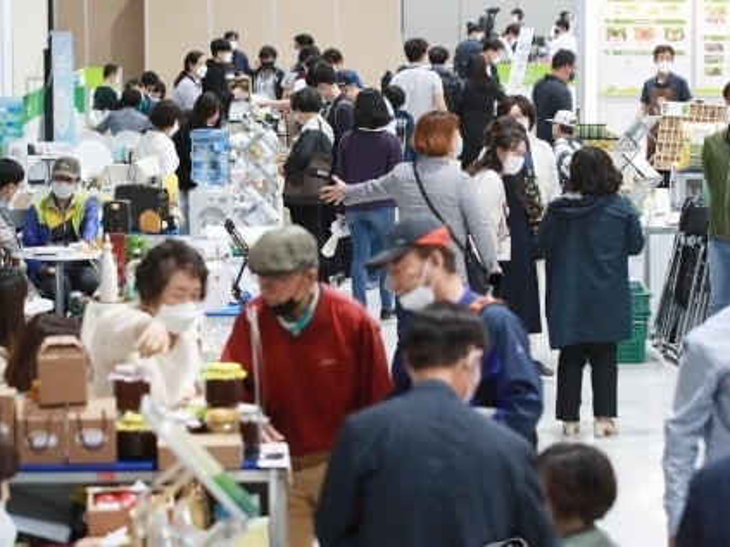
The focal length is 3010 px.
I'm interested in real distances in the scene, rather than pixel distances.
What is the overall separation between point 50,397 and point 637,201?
8.96m

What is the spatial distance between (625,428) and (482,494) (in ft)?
27.0

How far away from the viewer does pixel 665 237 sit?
679 inches

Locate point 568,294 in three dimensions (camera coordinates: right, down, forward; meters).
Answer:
(0.91, 0.09, 13.48)

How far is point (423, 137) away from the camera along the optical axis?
13193 millimetres

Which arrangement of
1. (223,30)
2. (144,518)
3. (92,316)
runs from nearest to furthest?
(144,518) → (92,316) → (223,30)

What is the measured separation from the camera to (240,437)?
8.08 m

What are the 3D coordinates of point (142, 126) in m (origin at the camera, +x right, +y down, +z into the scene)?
(-1.68, -1.10, 22.62)

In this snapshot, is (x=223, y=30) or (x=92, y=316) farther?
(x=223, y=30)

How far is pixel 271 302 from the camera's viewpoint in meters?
8.30

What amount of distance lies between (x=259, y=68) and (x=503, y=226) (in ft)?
58.6

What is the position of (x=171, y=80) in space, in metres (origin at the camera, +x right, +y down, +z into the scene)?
(-2.58, -2.58, 40.04)

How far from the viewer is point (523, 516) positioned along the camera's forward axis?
6.27 meters

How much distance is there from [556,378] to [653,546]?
427 cm

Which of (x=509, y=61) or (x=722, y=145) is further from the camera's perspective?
(x=509, y=61)

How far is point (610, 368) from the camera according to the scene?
13.8 meters

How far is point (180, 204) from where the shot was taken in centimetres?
1821

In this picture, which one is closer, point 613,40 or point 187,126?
point 187,126

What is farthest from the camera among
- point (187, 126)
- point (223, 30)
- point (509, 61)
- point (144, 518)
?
point (223, 30)

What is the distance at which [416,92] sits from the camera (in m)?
23.2

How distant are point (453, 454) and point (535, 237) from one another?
27.5ft

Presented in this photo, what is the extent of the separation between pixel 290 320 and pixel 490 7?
3272 centimetres

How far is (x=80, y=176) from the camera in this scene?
649 inches
